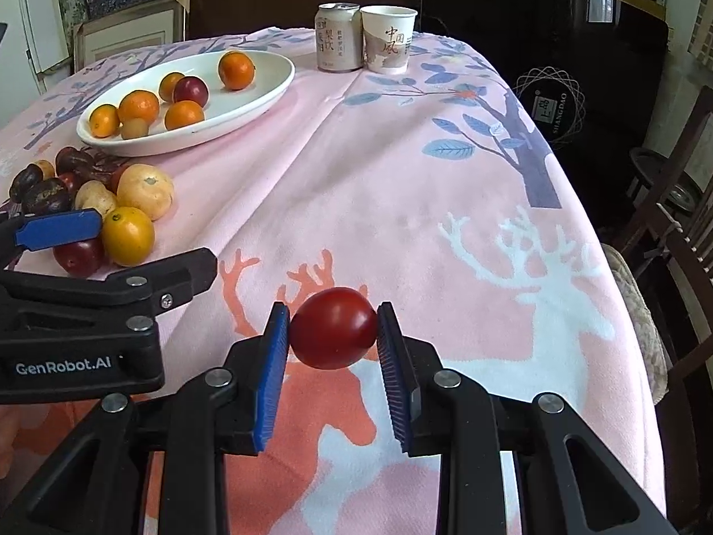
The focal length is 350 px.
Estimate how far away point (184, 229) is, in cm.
22.5
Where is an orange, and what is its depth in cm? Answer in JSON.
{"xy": [234, 68], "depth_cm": 36.1}
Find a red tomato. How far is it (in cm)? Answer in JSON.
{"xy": [336, 325], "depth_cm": 10.8}
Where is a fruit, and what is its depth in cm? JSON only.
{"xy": [127, 233], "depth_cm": 19.1}
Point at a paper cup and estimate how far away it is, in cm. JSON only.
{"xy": [386, 27], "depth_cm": 37.4}
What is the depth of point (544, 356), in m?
0.140
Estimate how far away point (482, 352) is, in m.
0.149
